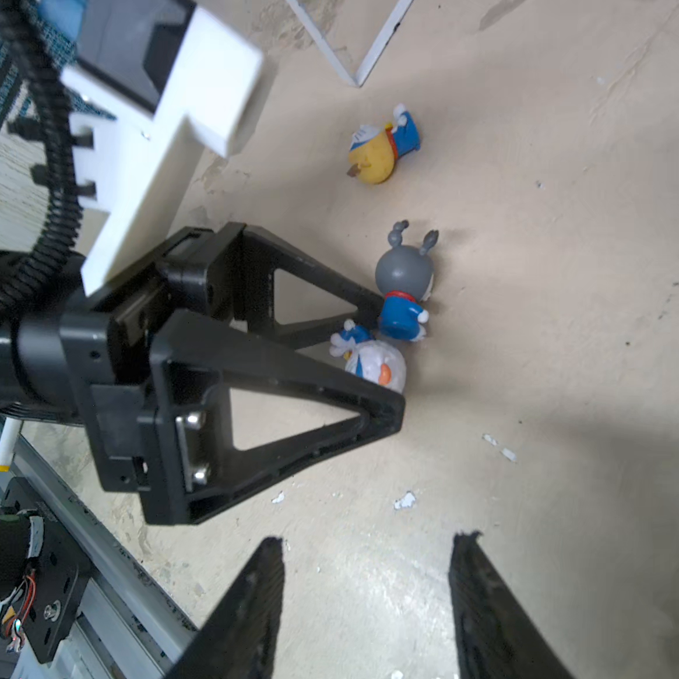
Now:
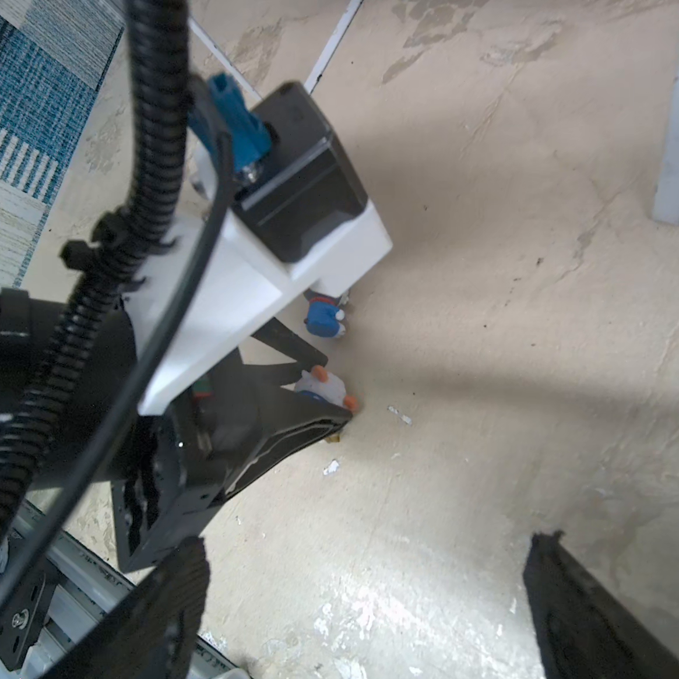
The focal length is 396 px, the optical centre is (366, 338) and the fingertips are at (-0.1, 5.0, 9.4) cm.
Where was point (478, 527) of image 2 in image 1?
[615, 616]
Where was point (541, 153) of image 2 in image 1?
out of view
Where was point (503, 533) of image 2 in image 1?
[655, 632]
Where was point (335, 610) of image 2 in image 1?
out of view
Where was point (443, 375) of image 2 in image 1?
[563, 403]
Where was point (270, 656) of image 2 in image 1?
out of view
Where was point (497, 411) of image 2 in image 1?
[647, 460]
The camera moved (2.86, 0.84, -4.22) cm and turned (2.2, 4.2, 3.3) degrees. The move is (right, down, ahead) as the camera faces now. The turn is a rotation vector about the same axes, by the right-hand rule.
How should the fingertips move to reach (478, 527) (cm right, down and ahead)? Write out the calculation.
Match in image 1: (615, 616)
Lens distortion: small
Corrected for the turn = (615, 616) rotated by (-2.2, -4.2, -3.3) degrees = (598, 612)
Disparity in x = 598 − 478 = 120 px
Pixels from centre = 598 − 366 = 232 px
Depth = (focal length × move right − pixels from centre × move ahead) ÷ disparity = (396 × 2.86 − 232 × (-4.22)) ÷ 120 = (1132.56 − (-979.04)) ÷ 120 = 2111.6 ÷ 120 = 17.6 cm
Right of the camera ≈ 5.0 cm
Down from the camera ≈ 7.9 cm
From the fingertips = (right, down, depth) − fingertips = (5.0, 7.9, 17.6) − (-0.1, 5.0, 9.4) = (5.1, 2.9, 8.2) cm
Would the fingertips close on that exact spot? no
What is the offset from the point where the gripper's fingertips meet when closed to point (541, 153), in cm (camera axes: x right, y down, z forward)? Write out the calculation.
Match in image 1: out of view, so can't triangulate
Depth ≈ 21.1 cm
Right of the camera ≈ 9.4 cm
Down from the camera ≈ -9.3 cm
From the fingertips = (right, down, depth) − fingertips = (9.4, -9.3, 21.1) − (-0.1, 5.0, 9.4) = (9.5, -14.3, 11.7) cm
Would the fingertips close on that exact spot? no
